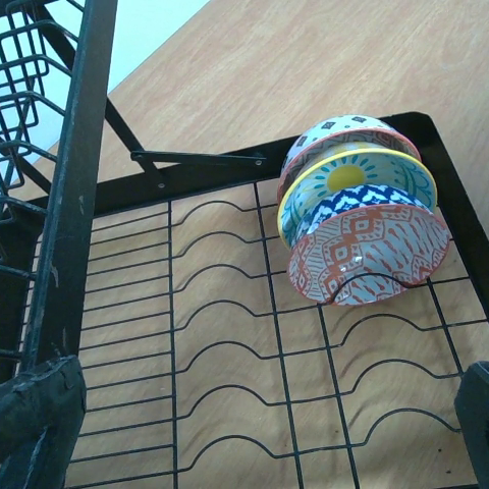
Which image direction, left or right, takes a centred tool away from the dish rack near (128,313)?
right
Relative to the patterned bowl near (338,129), is steering to the right a move away from or toward it?
toward
